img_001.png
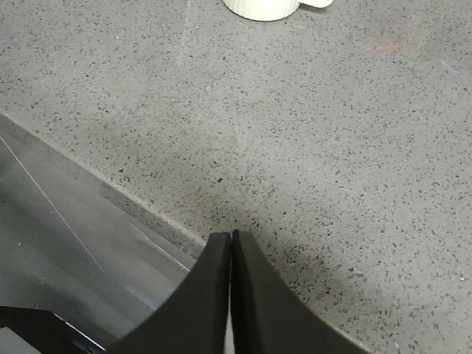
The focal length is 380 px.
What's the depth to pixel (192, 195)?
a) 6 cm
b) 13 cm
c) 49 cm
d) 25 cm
d
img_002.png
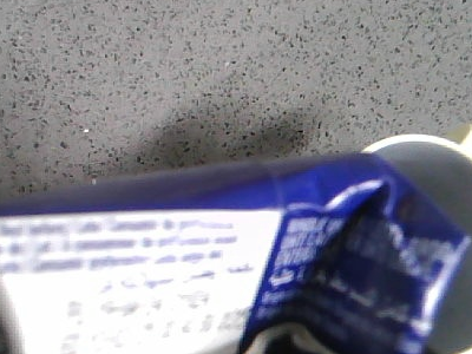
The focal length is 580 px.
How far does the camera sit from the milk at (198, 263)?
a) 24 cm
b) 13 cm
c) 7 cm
c
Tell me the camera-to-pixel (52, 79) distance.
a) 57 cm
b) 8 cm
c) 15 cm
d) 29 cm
d
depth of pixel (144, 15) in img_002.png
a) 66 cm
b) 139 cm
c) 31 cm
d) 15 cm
c
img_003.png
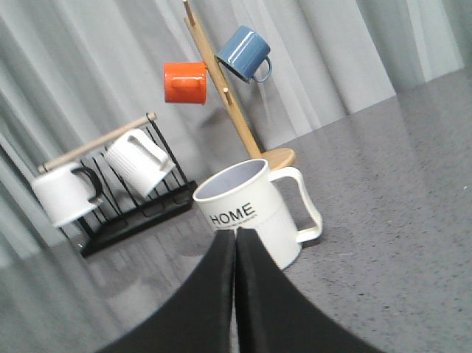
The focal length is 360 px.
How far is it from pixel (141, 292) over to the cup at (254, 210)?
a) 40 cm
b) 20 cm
b
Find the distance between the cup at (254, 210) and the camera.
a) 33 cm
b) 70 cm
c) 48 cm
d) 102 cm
a
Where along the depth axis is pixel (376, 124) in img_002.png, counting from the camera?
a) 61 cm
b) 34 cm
b
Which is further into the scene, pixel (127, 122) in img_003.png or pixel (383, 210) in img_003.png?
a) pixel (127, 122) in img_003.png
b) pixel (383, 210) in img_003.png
a
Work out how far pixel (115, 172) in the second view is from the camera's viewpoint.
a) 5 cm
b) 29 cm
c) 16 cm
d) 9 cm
b
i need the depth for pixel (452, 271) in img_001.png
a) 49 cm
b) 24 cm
b
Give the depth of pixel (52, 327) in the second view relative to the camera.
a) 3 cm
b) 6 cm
b
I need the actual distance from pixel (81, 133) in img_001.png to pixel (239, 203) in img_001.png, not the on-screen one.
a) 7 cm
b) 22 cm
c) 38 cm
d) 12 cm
d
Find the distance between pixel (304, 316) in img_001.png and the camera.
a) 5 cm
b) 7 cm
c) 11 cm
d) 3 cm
b
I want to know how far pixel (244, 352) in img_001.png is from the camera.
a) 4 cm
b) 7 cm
b
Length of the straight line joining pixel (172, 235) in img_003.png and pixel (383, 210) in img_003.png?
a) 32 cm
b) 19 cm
a
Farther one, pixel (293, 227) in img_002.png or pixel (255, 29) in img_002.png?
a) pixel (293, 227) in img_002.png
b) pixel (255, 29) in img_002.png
b
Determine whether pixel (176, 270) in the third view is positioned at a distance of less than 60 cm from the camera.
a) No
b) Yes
b
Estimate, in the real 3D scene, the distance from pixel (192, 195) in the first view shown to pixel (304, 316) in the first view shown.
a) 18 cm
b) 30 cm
a
